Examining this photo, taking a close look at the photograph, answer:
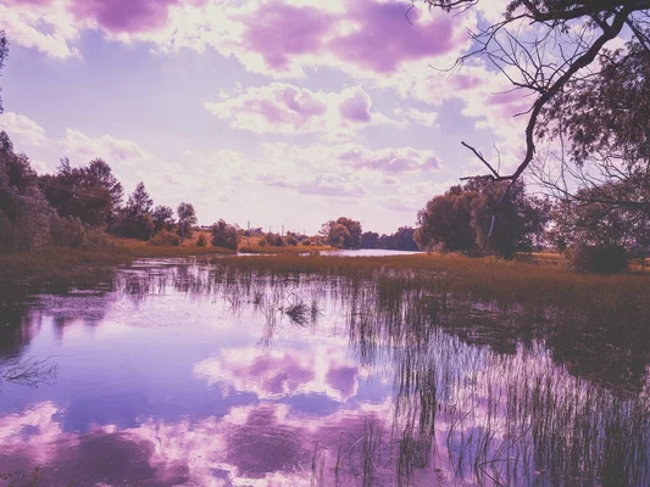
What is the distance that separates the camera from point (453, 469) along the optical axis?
14.0 ft

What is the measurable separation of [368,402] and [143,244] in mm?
57963

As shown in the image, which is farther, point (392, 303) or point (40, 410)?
point (392, 303)

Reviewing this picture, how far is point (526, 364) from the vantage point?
778 centimetres

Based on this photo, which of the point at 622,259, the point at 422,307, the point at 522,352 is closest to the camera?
the point at 522,352

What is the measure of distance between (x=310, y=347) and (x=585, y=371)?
4.94 m

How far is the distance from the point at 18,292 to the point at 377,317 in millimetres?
11199

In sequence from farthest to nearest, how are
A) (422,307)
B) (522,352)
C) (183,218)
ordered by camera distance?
(183,218)
(422,307)
(522,352)

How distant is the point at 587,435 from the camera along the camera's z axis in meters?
4.65

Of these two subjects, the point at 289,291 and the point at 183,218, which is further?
the point at 183,218

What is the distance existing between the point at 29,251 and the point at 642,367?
97.8ft

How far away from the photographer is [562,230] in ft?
87.9

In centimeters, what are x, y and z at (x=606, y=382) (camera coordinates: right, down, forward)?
(429, 213, 686)

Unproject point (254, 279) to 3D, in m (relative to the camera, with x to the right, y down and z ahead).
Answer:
(-3.45, 1.75, 21.71)

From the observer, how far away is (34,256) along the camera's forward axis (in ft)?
79.4

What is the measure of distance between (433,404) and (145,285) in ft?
49.0

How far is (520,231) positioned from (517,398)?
50284 millimetres

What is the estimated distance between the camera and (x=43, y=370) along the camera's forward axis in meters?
6.81

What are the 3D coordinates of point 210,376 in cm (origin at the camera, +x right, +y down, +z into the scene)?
(-180, 210, 699)

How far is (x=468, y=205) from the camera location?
62194mm

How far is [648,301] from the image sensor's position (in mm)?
13774

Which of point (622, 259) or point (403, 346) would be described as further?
point (622, 259)

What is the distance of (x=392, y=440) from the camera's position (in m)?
4.86
